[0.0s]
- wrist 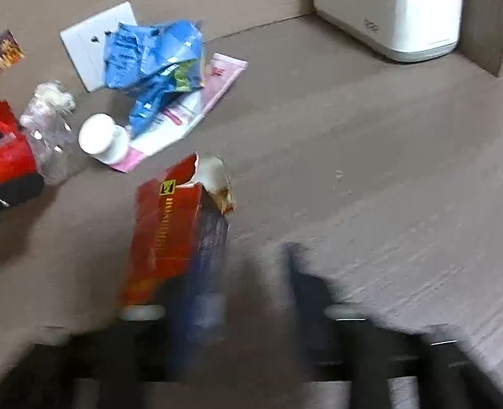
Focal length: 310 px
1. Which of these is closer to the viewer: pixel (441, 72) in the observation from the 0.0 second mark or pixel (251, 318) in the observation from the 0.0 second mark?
pixel (251, 318) in the observation from the 0.0 second mark
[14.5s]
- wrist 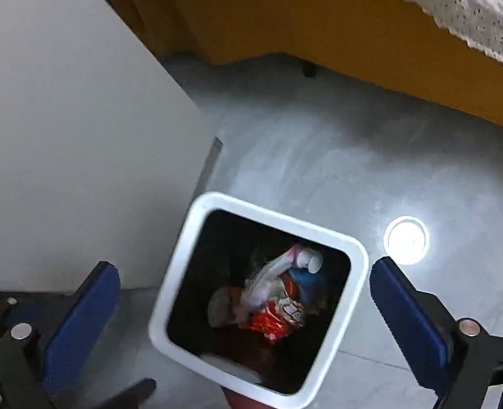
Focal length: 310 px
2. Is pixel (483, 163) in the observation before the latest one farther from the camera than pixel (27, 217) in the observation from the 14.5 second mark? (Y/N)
N
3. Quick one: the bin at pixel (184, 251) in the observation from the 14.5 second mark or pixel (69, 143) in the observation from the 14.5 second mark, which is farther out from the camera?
bin at pixel (184, 251) in the observation from the 14.5 second mark
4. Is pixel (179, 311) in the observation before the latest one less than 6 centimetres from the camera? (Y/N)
N
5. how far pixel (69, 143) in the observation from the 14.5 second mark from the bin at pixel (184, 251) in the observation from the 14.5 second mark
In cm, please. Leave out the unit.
17.5
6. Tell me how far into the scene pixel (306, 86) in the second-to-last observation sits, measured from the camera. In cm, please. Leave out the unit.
25.5
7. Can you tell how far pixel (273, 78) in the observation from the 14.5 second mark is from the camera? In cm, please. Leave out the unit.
68.4
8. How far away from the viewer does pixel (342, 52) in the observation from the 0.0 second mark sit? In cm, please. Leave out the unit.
28.3
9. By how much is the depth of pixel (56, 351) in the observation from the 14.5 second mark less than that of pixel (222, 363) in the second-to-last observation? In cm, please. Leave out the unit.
7.6
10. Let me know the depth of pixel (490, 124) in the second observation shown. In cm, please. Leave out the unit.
53.2
